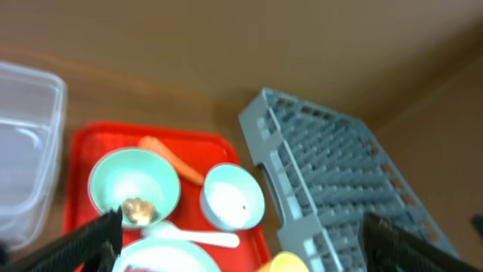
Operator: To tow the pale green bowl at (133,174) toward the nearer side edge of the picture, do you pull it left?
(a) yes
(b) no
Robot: a
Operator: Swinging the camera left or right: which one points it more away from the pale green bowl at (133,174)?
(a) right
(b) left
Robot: a
